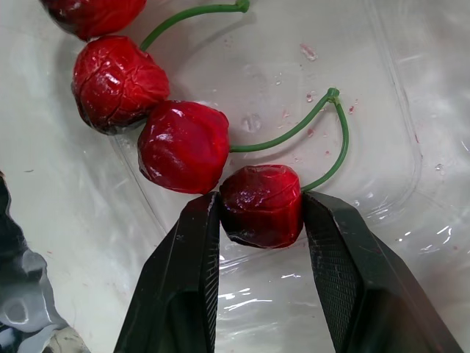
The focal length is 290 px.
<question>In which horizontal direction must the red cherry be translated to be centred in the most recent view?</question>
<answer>right</answer>
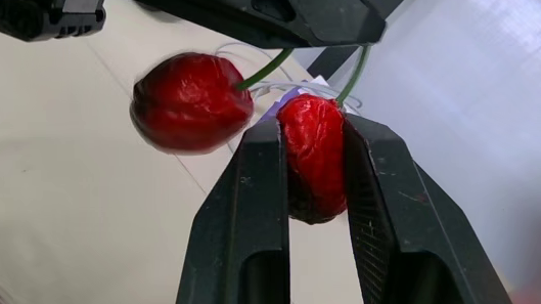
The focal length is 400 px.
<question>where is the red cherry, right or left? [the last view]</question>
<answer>left</answer>
